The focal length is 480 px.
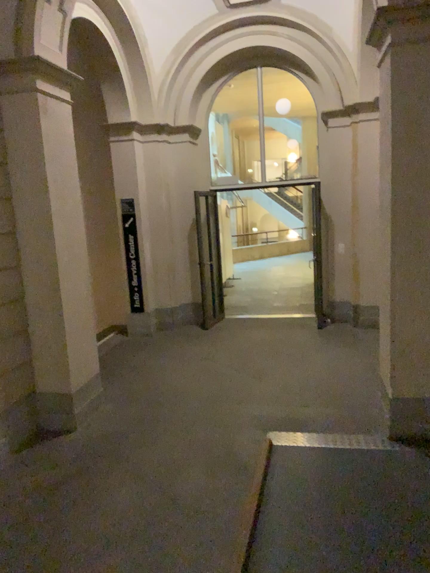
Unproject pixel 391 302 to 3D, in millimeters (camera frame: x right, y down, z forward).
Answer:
(1321, 130, 3590)

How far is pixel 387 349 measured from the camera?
3.68 m

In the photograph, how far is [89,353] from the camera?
15.2 feet

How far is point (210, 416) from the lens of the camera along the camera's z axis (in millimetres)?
4316

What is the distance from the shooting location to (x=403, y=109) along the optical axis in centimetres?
335

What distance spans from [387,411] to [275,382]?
1.38 metres

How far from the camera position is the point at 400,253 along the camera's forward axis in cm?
348

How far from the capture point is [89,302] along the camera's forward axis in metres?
4.66

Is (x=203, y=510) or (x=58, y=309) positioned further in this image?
(x=58, y=309)

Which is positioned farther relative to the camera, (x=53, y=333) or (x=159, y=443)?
(x=53, y=333)

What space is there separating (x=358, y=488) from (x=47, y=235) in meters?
3.05

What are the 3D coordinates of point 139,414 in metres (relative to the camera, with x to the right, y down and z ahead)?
(-0.72, 1.21, 4.46)

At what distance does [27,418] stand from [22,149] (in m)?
2.25

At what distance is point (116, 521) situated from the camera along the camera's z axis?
2.94m

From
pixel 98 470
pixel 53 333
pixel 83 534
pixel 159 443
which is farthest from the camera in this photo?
pixel 53 333

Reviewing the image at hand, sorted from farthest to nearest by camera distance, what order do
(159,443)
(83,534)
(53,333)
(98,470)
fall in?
1. (53,333)
2. (159,443)
3. (98,470)
4. (83,534)

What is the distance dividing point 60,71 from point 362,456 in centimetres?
387

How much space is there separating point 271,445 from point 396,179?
2082 mm

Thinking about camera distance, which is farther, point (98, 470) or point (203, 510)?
point (98, 470)

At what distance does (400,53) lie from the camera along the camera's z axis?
10.8 ft

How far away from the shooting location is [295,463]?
3355 millimetres

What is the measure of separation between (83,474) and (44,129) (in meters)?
2.74

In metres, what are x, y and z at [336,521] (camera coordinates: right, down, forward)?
(0.66, 1.31, 2.64)
